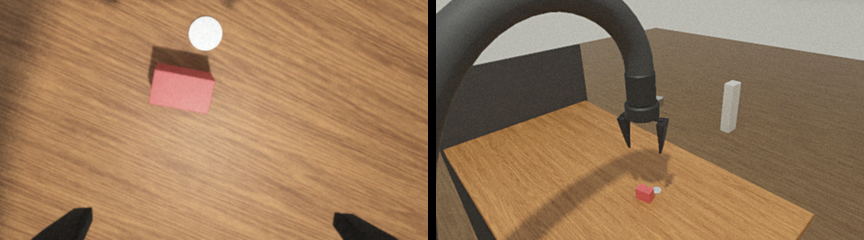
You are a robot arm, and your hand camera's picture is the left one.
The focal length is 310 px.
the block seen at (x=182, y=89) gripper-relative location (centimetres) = left: 0.9, up: 1.0 and forward: 12.2
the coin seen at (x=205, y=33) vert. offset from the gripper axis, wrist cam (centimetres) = up: 4.4
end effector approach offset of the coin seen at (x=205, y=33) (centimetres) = 15.2
